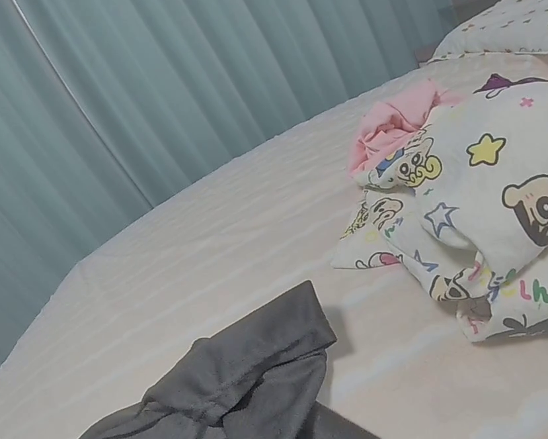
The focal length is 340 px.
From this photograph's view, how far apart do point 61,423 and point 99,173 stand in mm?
1404

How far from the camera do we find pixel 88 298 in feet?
2.427

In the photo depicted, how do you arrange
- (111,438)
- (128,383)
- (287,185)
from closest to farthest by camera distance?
(111,438)
(128,383)
(287,185)

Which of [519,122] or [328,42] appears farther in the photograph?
[328,42]

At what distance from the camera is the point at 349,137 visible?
2.302 ft

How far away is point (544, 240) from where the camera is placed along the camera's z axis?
0.136 m

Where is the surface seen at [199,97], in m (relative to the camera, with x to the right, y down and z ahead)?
(-0.317, -0.516, 1.481)

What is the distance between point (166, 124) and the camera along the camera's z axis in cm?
150.8

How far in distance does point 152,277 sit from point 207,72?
1.117m

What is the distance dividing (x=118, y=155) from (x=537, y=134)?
1632 millimetres

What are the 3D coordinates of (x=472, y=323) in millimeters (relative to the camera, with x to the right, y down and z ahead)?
(112, 54, 167)

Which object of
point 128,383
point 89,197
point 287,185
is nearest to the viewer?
point 128,383

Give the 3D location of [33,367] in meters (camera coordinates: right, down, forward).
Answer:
(-0.507, 0.262, 0.594)

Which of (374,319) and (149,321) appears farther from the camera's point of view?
(149,321)

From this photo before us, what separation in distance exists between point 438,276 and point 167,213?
936mm

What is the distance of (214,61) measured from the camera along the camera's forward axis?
1432mm

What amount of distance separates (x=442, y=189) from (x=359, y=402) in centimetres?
13.8

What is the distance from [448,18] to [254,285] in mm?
1678

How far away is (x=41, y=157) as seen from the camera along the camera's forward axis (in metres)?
1.509

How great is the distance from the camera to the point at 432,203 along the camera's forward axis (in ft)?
0.621

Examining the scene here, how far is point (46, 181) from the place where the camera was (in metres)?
1.550

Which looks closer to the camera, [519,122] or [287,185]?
[519,122]

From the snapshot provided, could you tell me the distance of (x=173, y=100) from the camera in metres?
1.476
